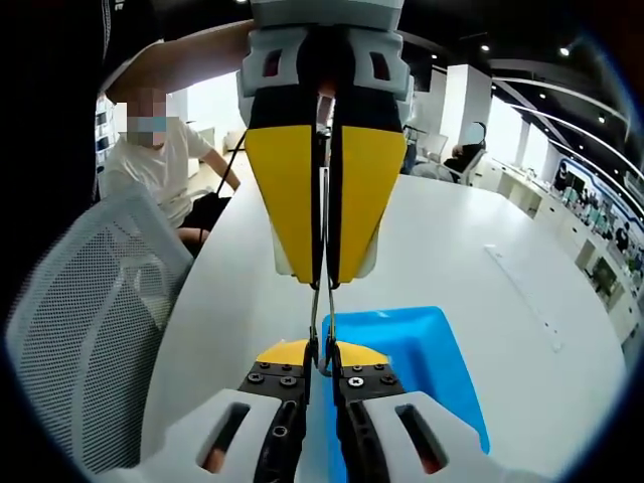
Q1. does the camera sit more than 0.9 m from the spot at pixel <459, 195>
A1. Nope.

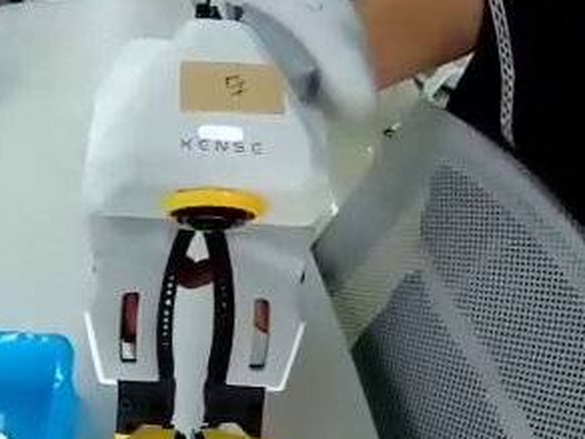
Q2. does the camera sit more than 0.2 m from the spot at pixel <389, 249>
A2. Yep.

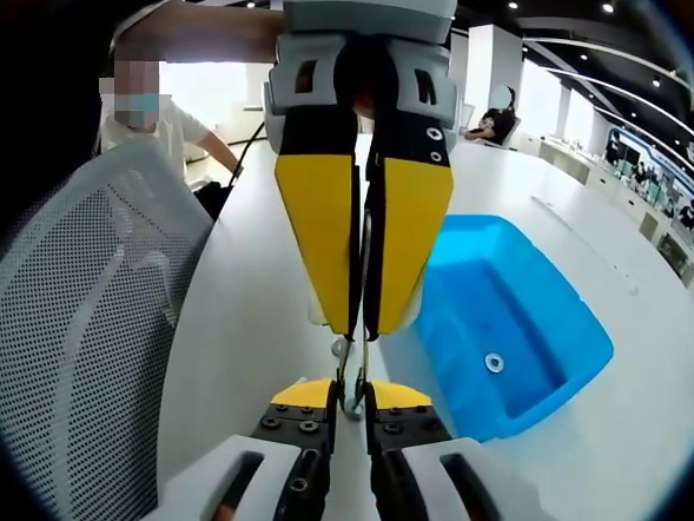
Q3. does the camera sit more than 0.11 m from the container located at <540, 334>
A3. Yep.

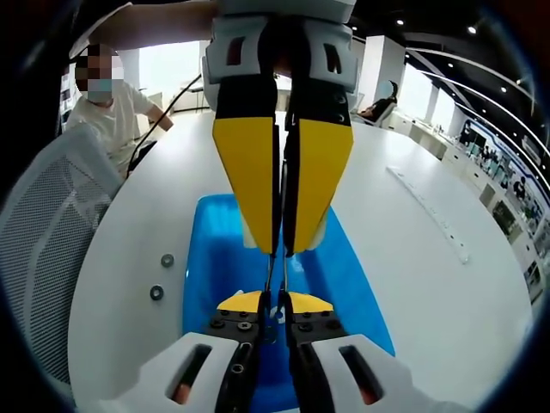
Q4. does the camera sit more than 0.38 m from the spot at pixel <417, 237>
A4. Nope.

